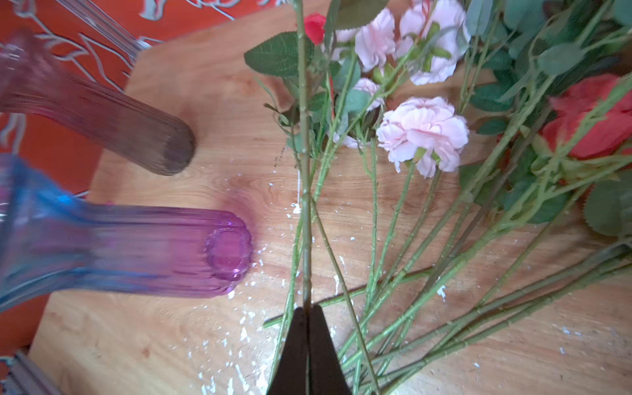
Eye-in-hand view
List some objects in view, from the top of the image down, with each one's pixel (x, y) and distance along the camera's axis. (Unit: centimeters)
- pink artificial flower: [418, 20], 23.6 cm
- pink artificial flower: [375, 40], 22.7 cm
- pink artificial flower: [366, 85], 24.9 cm
- pink artificial flower: [431, 127], 19.2 cm
- clear glass vase: [173, 169], 39.6 cm
- clear glass vase: [51, 239], 13.3 cm

